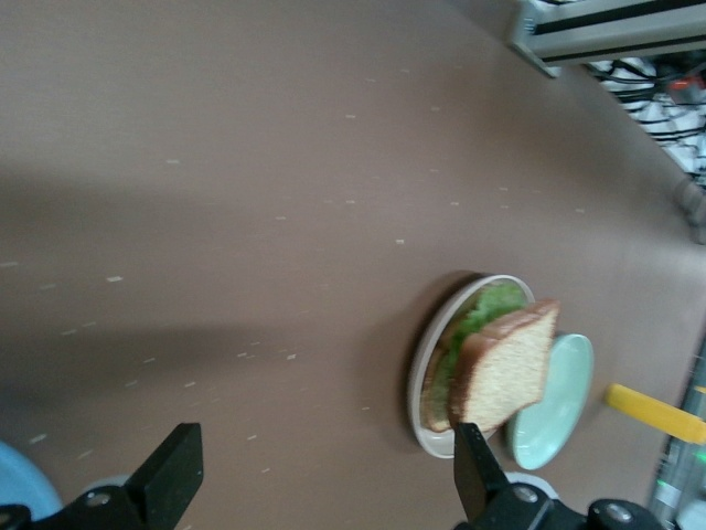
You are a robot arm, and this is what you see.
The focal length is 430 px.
Given the sandwich near (502, 371) and the surface at (327, 84), return the one closer to the camera.
Answer:
The surface at (327, 84)
Between the surface at (254, 21) and the plate near (416, 395), which is further from where the shot was taken?
Answer:
The plate near (416, 395)
Taking depth into account, what's the distance between the sandwich near (502, 371) and the plate near (416, 395), in millimetres?
Answer:
80mm
How much is the distance from the surface at (650, 60) to the surface at (556, 275), in millimetres?
Answer:
301mm
